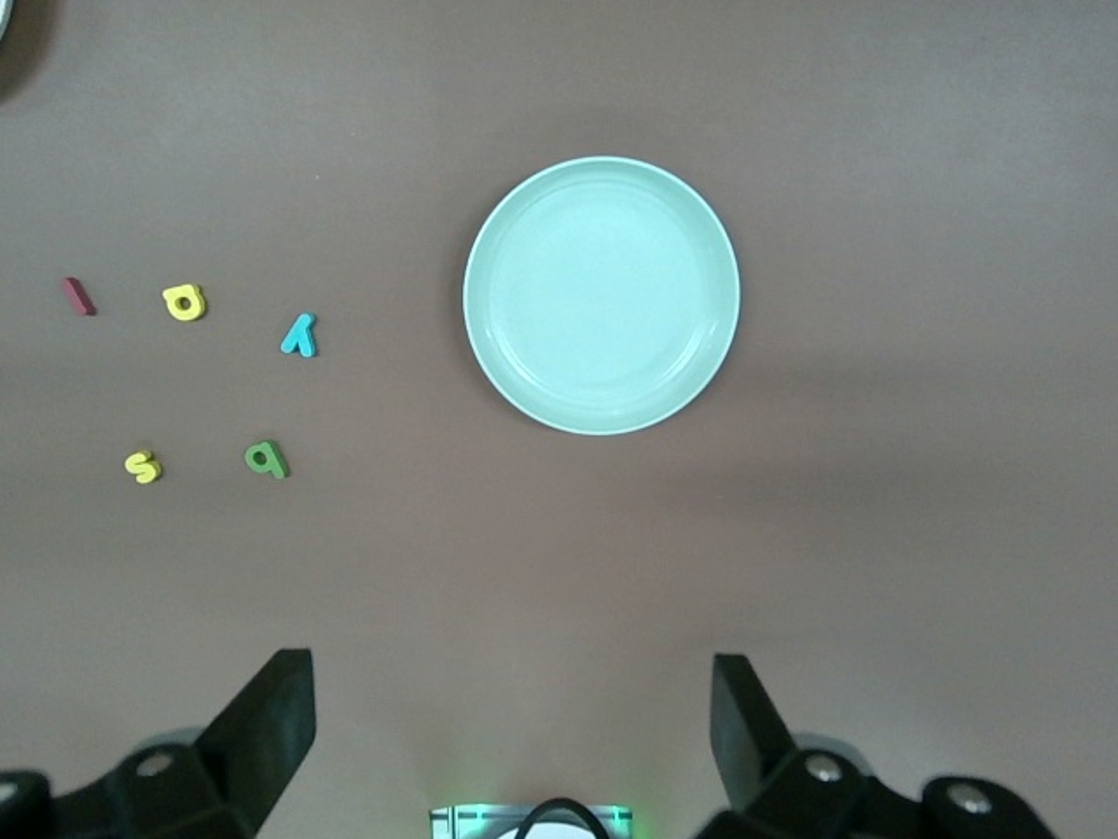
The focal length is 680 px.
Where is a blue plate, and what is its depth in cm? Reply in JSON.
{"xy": [603, 289], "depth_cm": 50.3}
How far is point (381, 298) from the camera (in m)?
0.507
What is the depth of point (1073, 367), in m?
0.533
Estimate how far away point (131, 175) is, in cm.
47.7
